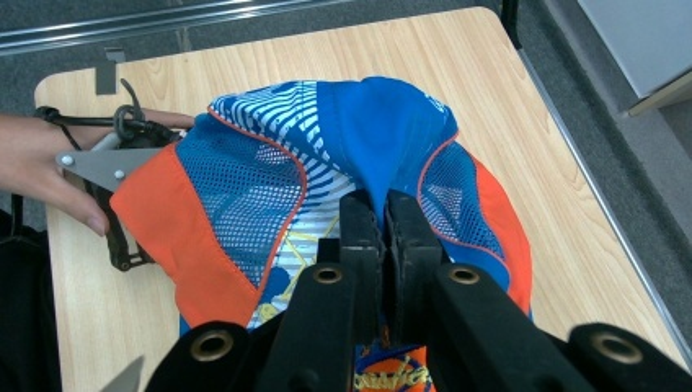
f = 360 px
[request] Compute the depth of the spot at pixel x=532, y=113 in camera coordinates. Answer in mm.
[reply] The depth is 466 millimetres.
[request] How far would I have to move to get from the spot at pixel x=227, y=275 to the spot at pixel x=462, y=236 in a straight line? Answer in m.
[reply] ~0.085 metres
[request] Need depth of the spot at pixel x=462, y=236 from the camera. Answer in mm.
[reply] Somewhere near 128 millimetres.
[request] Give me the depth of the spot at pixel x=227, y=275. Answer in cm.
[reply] The camera is 12.6 centimetres from the spot at pixel x=227, y=275.
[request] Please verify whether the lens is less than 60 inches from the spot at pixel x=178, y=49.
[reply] Yes
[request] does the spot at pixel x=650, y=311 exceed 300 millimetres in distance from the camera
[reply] Yes
